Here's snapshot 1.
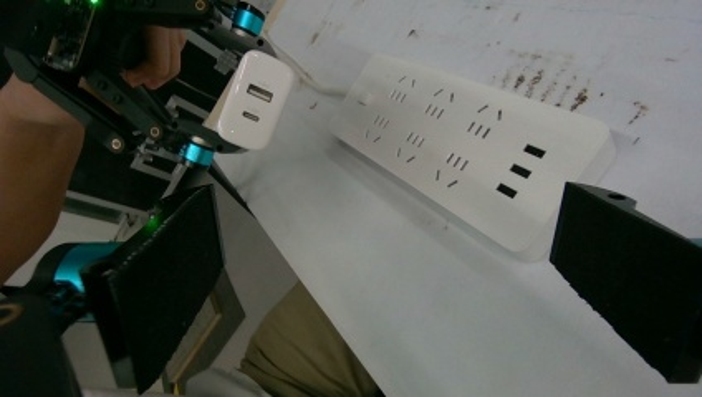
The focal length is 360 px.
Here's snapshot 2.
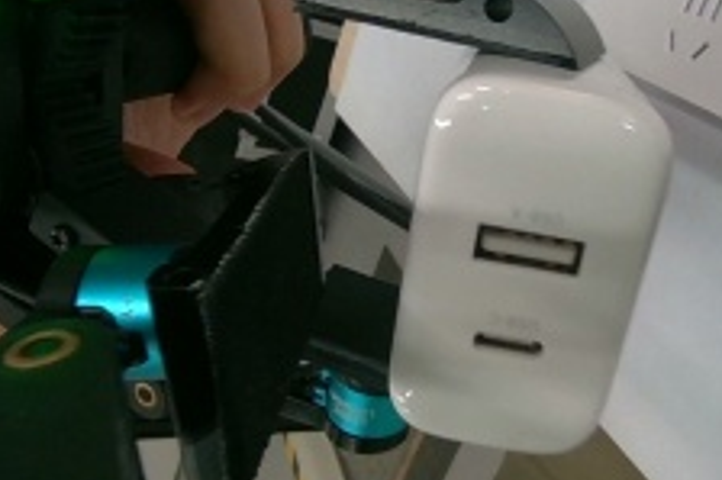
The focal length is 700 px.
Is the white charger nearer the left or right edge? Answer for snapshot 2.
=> right
